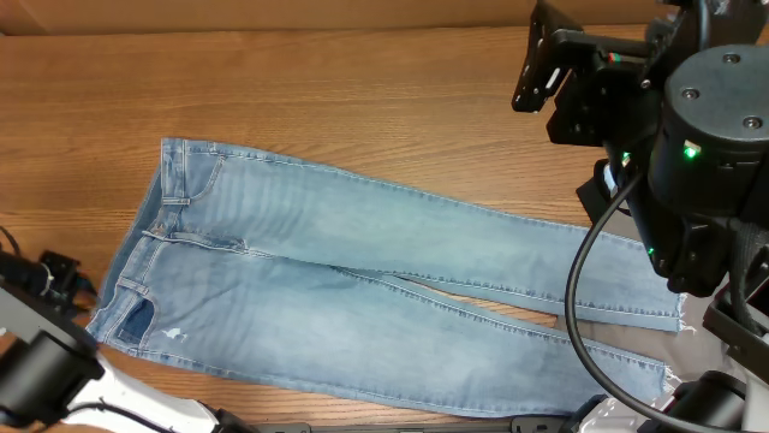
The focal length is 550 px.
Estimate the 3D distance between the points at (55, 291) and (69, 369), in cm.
31.7
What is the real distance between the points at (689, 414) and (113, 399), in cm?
53.2
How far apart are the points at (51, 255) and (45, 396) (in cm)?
36.9
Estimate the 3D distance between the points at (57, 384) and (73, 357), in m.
0.027
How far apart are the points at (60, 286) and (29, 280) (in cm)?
4.5
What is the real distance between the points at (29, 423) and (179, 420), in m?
0.162
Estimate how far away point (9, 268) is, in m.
0.692
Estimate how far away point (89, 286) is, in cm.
81.9
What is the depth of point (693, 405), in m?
0.458
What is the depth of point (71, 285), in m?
0.794
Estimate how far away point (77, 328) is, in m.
0.528
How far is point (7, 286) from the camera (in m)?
0.483
